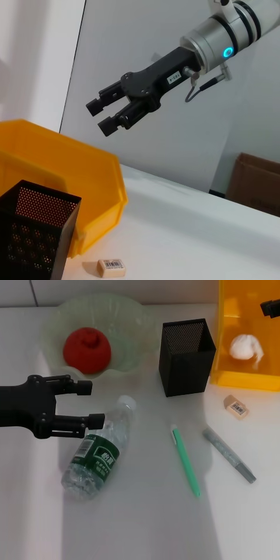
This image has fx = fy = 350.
### How far apart are pixel (55,159) and pixel (88,62) in real space, point to point?
1: 62.2 cm
2: 37.8 cm
2

### What is the depth value of pixel (208,168)?
1: 54.9 cm
2: 86.2 cm
2

### please estimate depth for pixel (258,70)
1: 556.4 cm
2: 260.7 cm
2

### Say the depth of pixel (205,227).
1: 65.0 cm
2: 15.6 cm
3: 31.9 cm
4: 7.7 cm
1

### Who's closer to the camera, pixel (55,159) or pixel (88,62)?
1: pixel (88,62)
2: pixel (55,159)
2

### Pixel (27,51) and pixel (15,262): which one is nearer to the camera?
1: pixel (15,262)
2: pixel (27,51)
1

